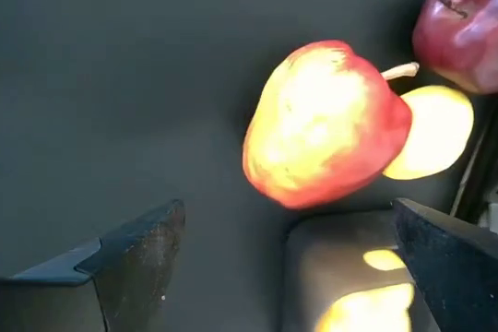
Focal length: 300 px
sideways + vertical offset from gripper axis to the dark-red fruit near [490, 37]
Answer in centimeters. Right: 11.4cm; up: 6.5cm
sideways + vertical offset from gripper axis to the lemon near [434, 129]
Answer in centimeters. Right: 9.4cm; up: 1.2cm
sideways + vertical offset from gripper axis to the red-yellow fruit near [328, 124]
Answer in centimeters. Right: 1.8cm; up: 2.5cm
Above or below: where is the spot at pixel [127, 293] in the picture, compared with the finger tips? Below
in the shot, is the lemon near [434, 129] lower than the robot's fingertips No
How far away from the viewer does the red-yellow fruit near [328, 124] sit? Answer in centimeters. 13.9cm
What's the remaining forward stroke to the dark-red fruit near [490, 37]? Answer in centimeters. 8.6cm
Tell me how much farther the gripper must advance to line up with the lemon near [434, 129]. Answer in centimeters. 8.8cm
